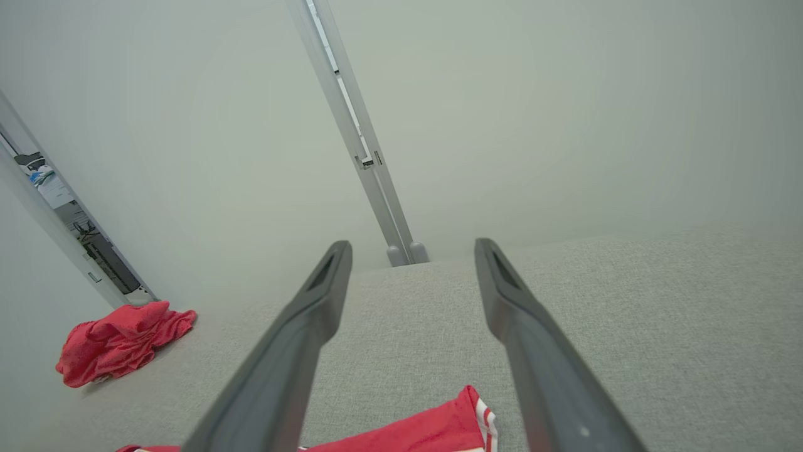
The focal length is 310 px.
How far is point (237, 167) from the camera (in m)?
0.848
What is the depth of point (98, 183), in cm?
97.3
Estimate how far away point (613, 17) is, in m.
0.538
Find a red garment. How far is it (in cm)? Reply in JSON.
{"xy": [110, 344], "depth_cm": 47.3}
